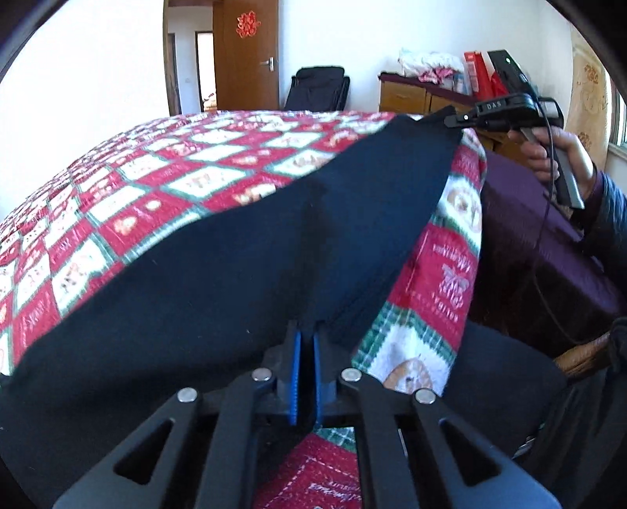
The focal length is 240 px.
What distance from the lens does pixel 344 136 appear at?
334mm

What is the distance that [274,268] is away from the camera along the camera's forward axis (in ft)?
0.483

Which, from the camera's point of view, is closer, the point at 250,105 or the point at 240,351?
the point at 240,351

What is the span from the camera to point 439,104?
1009mm

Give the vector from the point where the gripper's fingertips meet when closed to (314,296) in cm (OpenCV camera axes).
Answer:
(0.5, -1.8, 0.4)

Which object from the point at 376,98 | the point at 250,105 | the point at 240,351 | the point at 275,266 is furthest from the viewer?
the point at 250,105

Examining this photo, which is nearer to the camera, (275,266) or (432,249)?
(275,266)

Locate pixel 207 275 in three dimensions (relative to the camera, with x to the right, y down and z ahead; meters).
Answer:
(-0.060, 0.005, 0.138)

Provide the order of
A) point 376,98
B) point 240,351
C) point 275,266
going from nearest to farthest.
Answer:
point 240,351 → point 275,266 → point 376,98

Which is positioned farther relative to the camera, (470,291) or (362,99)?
(362,99)

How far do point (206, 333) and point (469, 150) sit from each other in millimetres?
375

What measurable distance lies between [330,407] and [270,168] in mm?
282

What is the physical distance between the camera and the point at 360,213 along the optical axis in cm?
17.5

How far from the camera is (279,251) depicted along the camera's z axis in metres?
0.156

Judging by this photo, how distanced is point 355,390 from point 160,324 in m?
0.106

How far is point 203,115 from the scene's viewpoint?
0.753 m

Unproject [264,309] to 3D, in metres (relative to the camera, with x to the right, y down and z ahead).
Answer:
(-0.023, 0.023, 0.130)

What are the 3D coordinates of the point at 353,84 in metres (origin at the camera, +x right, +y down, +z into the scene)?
(0.424, -1.638, 1.658)

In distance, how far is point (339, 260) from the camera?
14.7 cm

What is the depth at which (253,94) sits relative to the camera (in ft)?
6.885

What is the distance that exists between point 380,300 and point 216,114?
37.09 inches

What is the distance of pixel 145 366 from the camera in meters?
0.097

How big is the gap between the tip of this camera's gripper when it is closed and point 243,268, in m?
0.054

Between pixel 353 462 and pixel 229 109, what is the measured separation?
3230 millimetres

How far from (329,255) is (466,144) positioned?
0.305 metres

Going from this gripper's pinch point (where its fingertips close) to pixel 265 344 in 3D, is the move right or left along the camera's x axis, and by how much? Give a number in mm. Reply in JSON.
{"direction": "left", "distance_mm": 21}

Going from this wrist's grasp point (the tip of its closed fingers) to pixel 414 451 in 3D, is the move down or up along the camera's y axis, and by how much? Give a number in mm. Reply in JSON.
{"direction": "down", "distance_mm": 18}
